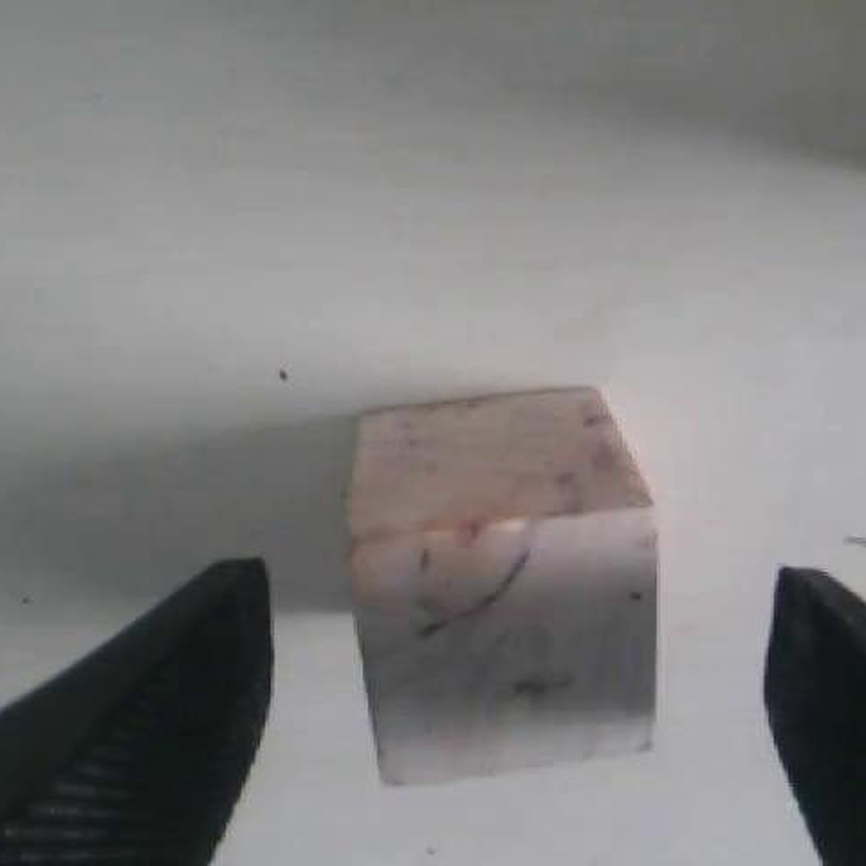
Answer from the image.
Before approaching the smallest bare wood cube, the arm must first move 0.4 centimeters left and 1.8 centimeters up.
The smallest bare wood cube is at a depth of 10.9 centimeters.
